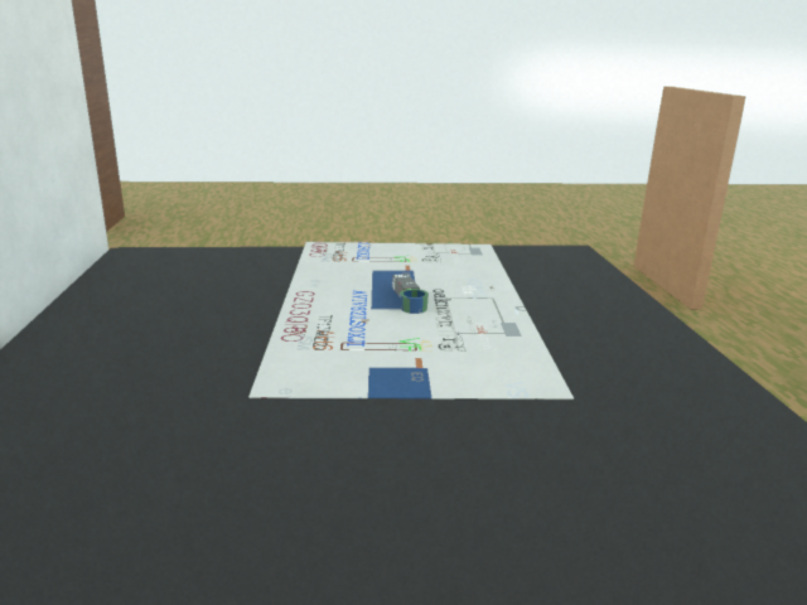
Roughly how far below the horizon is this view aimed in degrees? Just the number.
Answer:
22
